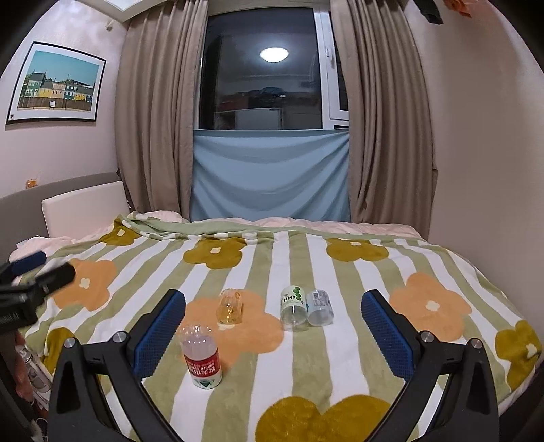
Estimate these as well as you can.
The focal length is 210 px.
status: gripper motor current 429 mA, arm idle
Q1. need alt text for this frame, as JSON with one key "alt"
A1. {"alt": "Gripper fingers over a bed with several cups on it, in front of a curtained window"}

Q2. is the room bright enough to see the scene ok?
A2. Yes, the room is well lit and the scene is easy to see.

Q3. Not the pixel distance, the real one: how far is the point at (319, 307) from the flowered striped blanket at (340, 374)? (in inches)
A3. I'd say 6.3in.

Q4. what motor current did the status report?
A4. The status reported a gripper motor current of 429 mA.

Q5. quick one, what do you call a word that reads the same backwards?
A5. A word that reads the same backwards is called a palindrome.

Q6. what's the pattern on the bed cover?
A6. It has green and white stripes with large yellow and peach flower shapes.

